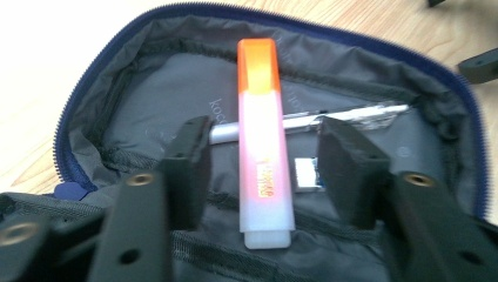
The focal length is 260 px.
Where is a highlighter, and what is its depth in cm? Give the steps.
Position in the image: (264, 146)
Endpoints: (238, 143), (285, 143)
Size in the image = 285 - 238 = 47 px
Physical size ~ 2.4 cm
Depth = focal length * physical size / size in the image = 260 * 2.4 / 47 = 13.3 cm
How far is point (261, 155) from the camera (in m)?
0.127
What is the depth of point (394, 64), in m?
0.158
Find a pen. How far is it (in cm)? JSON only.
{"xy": [352, 113], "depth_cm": 15.7}
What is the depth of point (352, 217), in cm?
8.0
